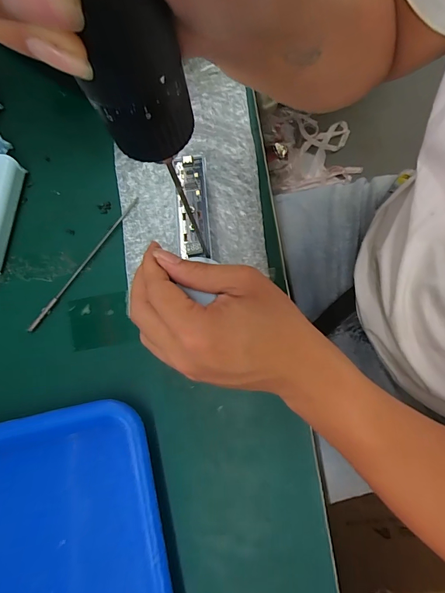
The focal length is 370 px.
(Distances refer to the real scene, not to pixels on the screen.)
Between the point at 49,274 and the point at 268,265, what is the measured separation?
19.1 cm

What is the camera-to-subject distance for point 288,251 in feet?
1.551

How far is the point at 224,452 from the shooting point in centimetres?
29.3

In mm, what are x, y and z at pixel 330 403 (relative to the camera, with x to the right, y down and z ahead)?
(67, 66, 231)

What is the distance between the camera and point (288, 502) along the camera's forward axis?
0.282 metres

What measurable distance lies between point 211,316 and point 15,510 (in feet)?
0.787

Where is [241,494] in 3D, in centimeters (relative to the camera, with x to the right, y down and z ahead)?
(1.5, 15.2, 28.6)

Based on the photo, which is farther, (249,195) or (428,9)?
(249,195)

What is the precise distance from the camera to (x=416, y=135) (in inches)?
19.95

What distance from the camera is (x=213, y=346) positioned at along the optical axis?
0.694 feet

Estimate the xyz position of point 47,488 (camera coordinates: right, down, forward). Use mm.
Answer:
(-141, 155, 299)

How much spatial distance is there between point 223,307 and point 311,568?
20.9 cm

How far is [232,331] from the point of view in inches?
8.33

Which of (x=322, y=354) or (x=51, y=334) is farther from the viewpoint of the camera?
(x=51, y=334)

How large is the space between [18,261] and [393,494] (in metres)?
0.347

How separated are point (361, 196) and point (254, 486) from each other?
1.176 ft

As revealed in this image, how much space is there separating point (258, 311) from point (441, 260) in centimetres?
16.9

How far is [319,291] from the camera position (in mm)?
460

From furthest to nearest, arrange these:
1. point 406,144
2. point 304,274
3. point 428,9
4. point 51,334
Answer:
point 406,144, point 304,274, point 51,334, point 428,9

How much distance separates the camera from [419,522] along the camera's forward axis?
0.244m

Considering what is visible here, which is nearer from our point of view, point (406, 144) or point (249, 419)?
point (249, 419)

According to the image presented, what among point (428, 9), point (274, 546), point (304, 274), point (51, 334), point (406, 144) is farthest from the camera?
point (406, 144)

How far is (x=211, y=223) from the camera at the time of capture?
32.4 centimetres
